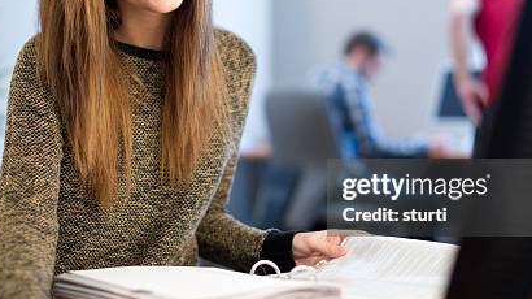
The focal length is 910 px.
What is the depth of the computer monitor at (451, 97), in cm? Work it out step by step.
Edge pixels: (449, 70), (449, 118)
Actual size ~ 29.4 cm
Size in pixels = 118 - 70 = 48 px
Depth = focal length * actual size / size in pixels = 910 * 29.4 / 48 = 557.4 cm
